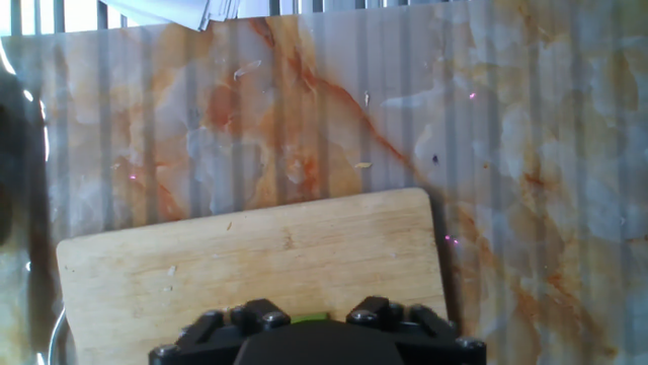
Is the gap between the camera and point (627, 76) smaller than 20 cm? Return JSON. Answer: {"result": false}
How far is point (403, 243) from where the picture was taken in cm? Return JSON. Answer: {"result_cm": 40.1}
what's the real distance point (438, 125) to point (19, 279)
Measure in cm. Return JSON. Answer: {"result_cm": 40.6}
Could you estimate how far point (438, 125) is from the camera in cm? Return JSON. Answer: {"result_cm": 42.1}
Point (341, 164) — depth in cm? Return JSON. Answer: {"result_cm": 42.0}
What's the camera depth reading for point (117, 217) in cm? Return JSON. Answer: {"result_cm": 41.7}
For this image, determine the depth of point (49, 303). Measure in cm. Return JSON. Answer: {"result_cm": 41.5}
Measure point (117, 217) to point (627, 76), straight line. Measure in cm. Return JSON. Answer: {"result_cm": 48.4}
